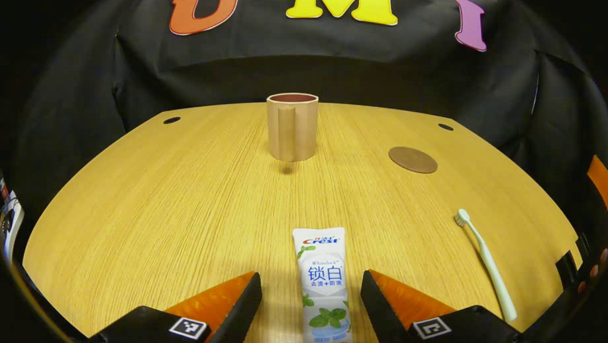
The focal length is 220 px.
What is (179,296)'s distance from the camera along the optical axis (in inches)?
4.99

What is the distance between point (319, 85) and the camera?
2.050 ft

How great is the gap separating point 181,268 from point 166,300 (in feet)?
0.13

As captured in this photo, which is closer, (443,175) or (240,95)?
(443,175)

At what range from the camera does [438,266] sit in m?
0.16

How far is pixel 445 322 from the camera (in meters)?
0.05

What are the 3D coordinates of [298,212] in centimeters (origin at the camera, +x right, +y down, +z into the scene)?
(-0.6, 5.0, 22.4)

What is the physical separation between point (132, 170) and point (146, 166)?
0.03m

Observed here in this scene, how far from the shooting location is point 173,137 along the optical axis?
40.8 centimetres

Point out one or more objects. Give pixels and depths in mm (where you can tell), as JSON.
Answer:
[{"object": "white toothpaste tube", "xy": [324, 300], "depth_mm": 128}, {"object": "pale toothbrush", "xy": [488, 261]}, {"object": "round brown coaster", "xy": [413, 159], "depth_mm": 336}, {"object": "tan cup", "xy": [293, 126], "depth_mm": 264}, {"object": "wooden desktop", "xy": [171, 213], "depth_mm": 213}]

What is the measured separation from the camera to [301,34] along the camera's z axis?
522 mm

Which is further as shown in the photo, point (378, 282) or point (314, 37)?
point (314, 37)

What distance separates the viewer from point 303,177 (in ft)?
0.93

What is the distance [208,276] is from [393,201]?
0.23 metres

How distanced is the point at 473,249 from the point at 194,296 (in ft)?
0.90

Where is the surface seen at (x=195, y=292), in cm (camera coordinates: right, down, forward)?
(-9.4, 11.1, 13.3)

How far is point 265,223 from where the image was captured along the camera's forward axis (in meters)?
0.21

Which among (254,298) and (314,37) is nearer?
(254,298)
